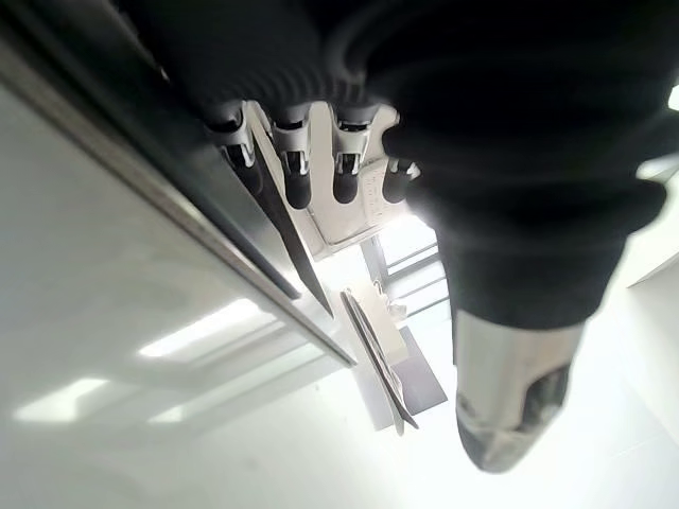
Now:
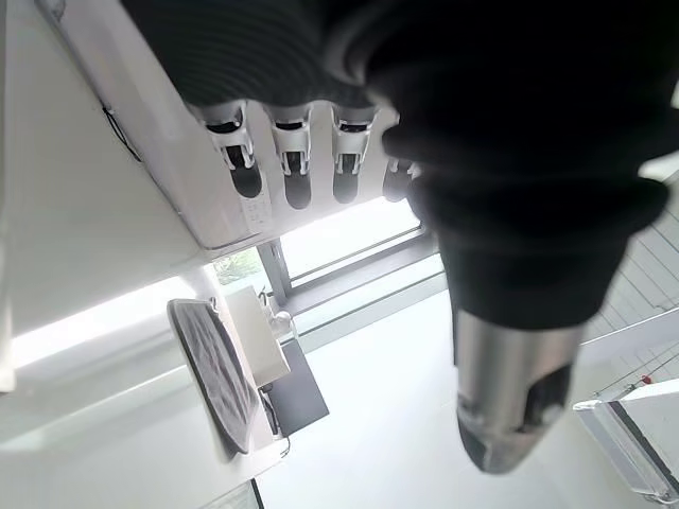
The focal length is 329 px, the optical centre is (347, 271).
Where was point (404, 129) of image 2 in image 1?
on the gripper
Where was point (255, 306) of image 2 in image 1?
[374, 294]
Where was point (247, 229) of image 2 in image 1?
[366, 222]
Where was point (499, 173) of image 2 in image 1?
on the gripper
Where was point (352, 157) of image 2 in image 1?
on the gripper
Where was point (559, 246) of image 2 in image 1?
on the gripper
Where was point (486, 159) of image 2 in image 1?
on the gripper
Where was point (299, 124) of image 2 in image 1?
on the gripper
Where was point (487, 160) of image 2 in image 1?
on the gripper
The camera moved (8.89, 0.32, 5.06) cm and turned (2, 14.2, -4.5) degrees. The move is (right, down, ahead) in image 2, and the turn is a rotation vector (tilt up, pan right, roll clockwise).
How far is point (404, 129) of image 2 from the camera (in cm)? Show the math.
Match in image 1: it moves with the camera, so can't triangulate
Depth ~ 5.7 cm
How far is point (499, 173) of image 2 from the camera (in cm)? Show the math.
Match in image 1: it moves with the camera, so can't triangulate
Depth ~ 4.9 cm
